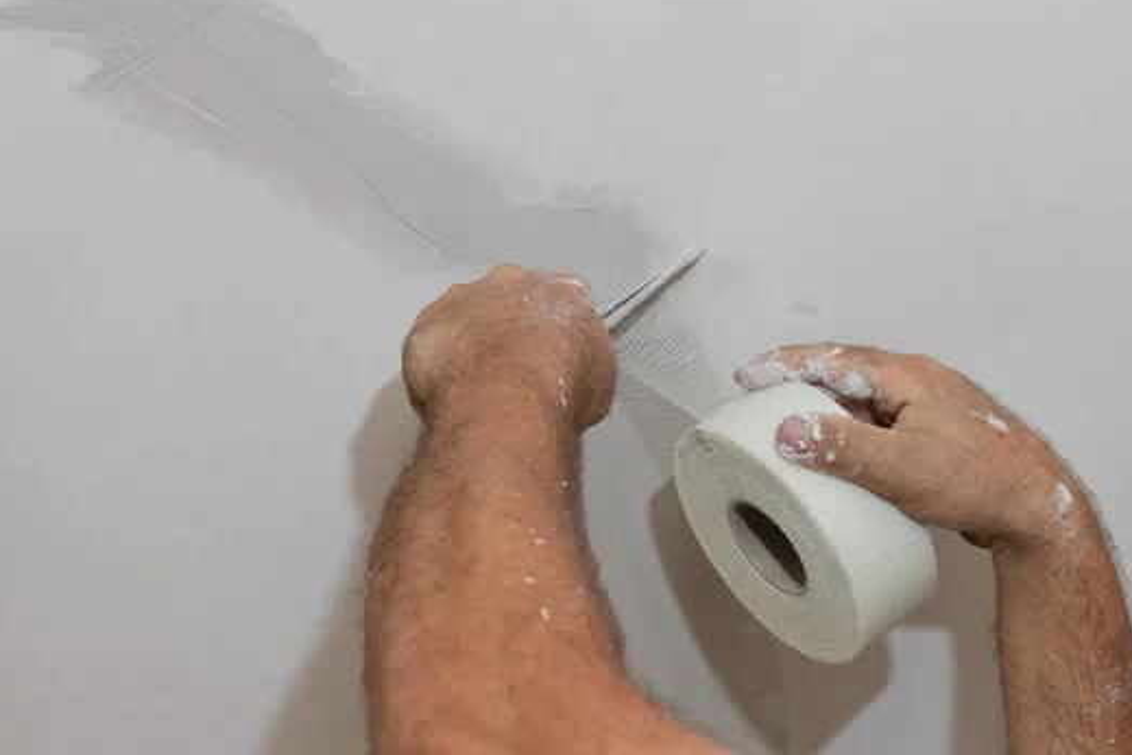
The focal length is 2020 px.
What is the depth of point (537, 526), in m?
0.70
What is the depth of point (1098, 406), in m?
0.83
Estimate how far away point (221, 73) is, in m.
0.78
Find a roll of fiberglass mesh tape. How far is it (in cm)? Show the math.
Position in the image: (799, 531)
Endpoints: (701, 424), (888, 629)
Apparent size = √((888 − 701)² + (629 − 424)²) = 277 px
Physical size ≈ 10.5 cm
Distance from the camera = focal length × physical size ÷ apparent size = 2020 × 10.5 ÷ 277 = 76.6 cm
